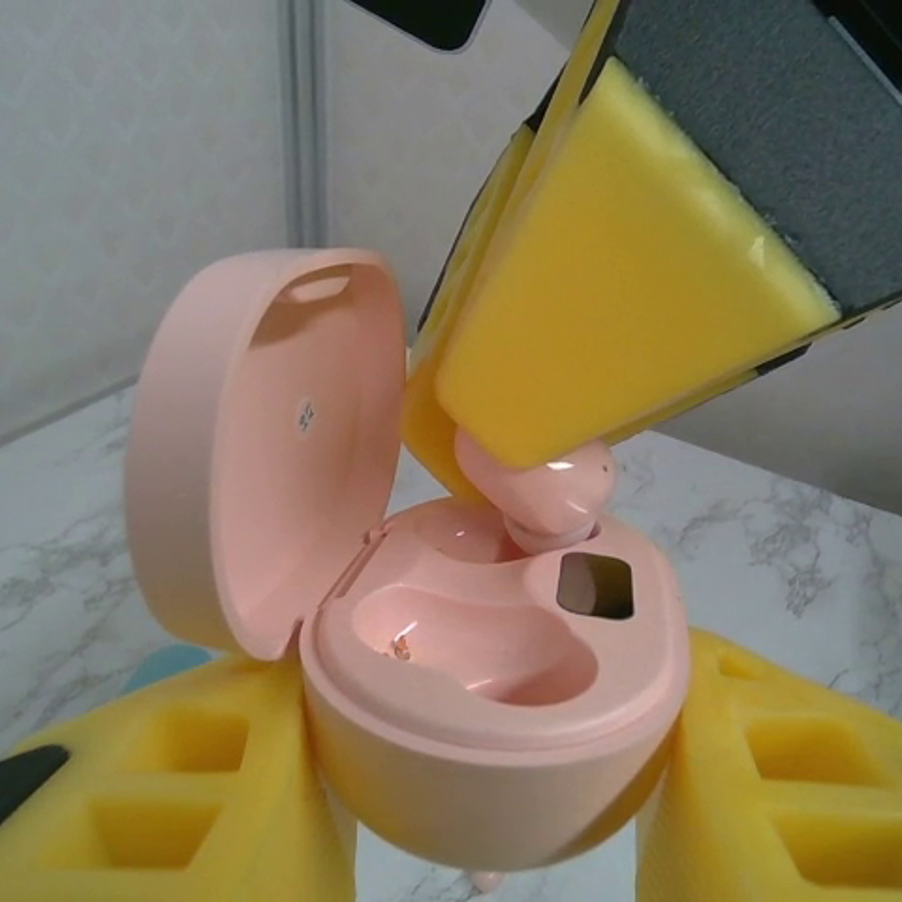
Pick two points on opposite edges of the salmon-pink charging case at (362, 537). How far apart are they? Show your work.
Actual size ≈ 6.1 cm
Edge pixels: (161, 325), (628, 817)
Size in pixels = √((628 - 161)² + (817 - 325)²) = 678 px
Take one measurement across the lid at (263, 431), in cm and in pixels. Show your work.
Actual size ≈ 3.8 cm
Edge pixels: (250, 654), (275, 252)
Size in pixels = √((275 - 250)² + (654 - 252)²) = 403 px
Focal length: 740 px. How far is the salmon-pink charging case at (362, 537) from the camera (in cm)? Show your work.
Distance = focal length · actual size / size in pixels = 740 · 6.1 / 678 = 6.7 cm
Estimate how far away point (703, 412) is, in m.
0.772
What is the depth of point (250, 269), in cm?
6.5
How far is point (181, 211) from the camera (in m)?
0.724
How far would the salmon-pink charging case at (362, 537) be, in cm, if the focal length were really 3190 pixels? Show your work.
Distance = focal length · actual size / size in pixels = 3190 · 6.1 / 678 = 28.7 cm
